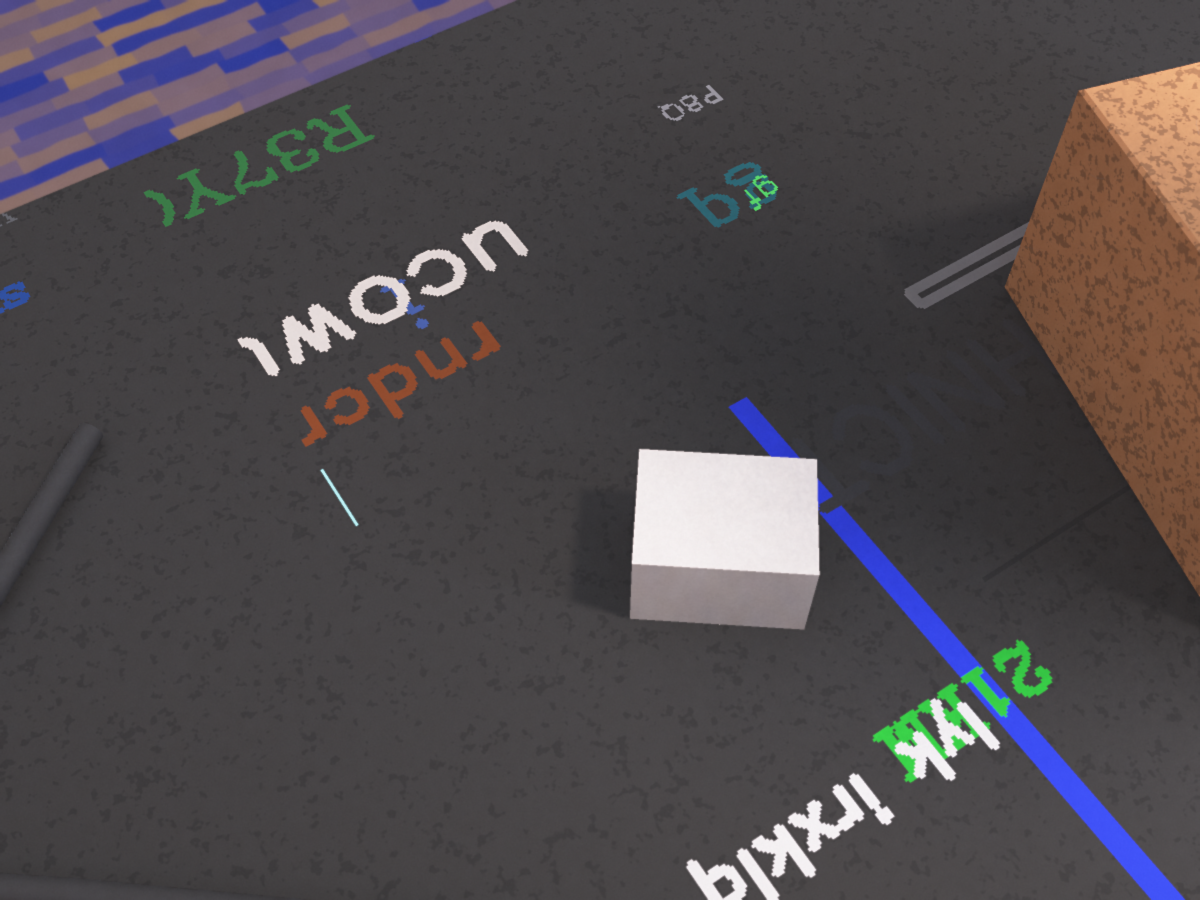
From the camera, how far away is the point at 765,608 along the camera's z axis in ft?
0.969

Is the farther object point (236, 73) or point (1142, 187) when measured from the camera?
point (236, 73)

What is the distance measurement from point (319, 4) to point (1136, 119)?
1.177m

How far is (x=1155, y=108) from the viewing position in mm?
296

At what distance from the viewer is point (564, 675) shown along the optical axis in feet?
0.972

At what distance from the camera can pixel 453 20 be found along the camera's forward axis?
1.330m

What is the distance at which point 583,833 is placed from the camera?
27.7 cm

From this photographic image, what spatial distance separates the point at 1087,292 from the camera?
1.044ft

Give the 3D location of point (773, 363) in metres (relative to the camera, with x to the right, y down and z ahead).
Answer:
(0.043, -0.022, 0.343)

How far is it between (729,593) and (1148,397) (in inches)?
4.11

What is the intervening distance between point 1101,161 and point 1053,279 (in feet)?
0.127

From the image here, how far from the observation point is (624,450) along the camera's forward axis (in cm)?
32.9

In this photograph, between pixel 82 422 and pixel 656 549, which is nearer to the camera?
pixel 656 549

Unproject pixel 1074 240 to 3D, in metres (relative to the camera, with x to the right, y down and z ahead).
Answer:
(0.110, -0.049, 0.318)

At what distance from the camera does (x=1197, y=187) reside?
0.283 m

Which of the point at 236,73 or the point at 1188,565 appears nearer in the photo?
the point at 1188,565

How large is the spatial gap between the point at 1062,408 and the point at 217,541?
20.4 centimetres
